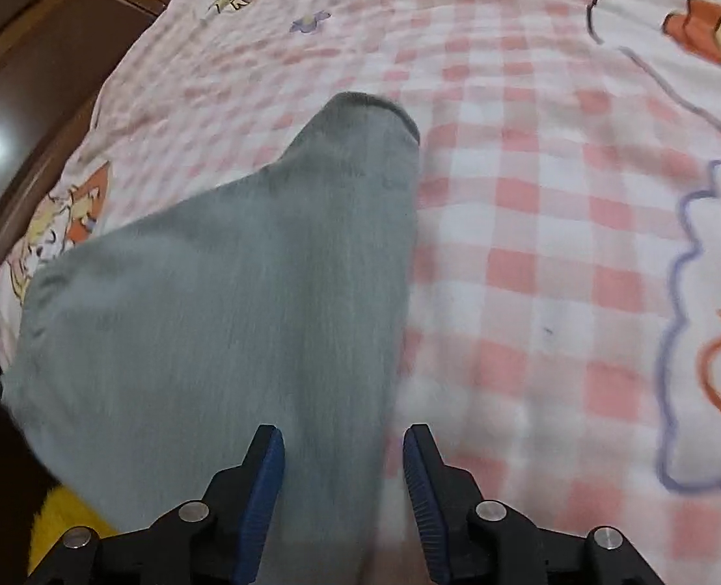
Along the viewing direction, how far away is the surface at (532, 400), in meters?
Approximately 0.106 m.
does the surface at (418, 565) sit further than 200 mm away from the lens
No.
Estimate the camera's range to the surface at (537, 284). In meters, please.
Approximately 0.122 m.
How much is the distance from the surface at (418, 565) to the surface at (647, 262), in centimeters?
Approximately 12.0 cm.
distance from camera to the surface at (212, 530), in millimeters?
Approximately 66 mm.
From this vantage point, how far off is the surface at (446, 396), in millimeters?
Approximately 118 mm.
